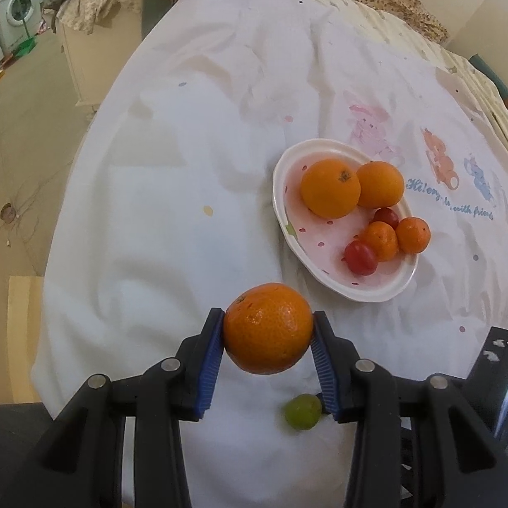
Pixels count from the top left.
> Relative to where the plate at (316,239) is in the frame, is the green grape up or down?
down
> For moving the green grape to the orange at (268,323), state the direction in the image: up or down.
up
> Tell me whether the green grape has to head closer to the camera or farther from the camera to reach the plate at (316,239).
farther
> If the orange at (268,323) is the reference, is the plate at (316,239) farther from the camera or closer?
farther
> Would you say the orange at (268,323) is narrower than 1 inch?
nope
